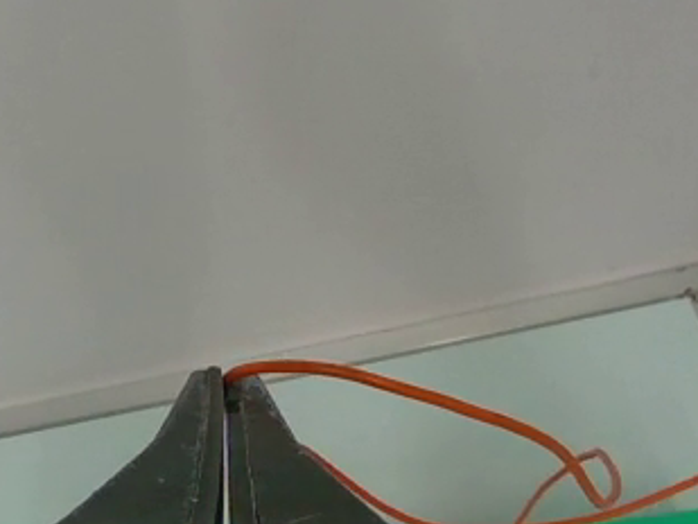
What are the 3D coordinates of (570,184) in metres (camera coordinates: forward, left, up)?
(0.604, -0.143, 0.051)

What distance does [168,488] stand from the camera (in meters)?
0.090

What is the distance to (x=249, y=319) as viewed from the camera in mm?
650

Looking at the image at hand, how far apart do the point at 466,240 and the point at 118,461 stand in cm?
30.3

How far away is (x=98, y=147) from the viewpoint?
19.12 inches

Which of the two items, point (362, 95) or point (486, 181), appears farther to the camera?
point (486, 181)

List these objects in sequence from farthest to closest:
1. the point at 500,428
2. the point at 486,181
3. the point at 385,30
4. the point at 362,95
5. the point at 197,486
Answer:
the point at 500,428 > the point at 486,181 > the point at 362,95 > the point at 385,30 > the point at 197,486

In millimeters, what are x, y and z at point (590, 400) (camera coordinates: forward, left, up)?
(648, -169, -99)

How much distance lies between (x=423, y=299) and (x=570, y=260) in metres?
0.110

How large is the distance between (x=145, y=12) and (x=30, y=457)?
38.5 centimetres

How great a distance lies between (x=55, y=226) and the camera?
52.8 cm

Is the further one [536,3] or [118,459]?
[118,459]

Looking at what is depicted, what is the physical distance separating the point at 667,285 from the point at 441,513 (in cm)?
25.6

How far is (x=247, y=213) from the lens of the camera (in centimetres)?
55.7

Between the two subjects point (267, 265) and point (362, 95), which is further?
point (267, 265)

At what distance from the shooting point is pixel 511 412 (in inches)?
25.48

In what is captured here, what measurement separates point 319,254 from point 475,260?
11.8cm

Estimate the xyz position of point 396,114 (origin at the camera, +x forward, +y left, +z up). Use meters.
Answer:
(0.518, -0.026, 0.085)

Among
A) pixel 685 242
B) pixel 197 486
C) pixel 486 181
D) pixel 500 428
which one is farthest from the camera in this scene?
pixel 685 242

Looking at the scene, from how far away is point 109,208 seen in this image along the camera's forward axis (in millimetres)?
526

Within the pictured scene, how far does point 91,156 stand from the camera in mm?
491

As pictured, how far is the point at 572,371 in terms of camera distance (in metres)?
0.663

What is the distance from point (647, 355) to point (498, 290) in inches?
4.49
